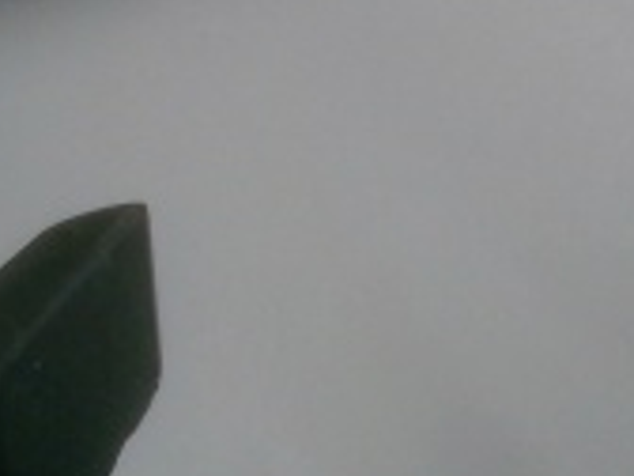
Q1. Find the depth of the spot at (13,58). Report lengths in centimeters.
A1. 35.6 centimeters

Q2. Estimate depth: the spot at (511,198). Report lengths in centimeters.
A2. 28.5 centimeters

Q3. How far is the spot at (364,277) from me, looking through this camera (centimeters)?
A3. 26.8 centimeters

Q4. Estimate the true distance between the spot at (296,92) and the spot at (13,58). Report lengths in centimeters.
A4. 12.4 centimeters

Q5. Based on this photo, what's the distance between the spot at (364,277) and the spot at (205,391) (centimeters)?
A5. 6.1 centimeters

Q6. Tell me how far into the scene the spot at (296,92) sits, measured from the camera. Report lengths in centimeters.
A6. 33.0 centimeters

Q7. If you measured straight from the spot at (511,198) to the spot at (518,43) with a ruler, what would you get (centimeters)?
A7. 9.2 centimeters

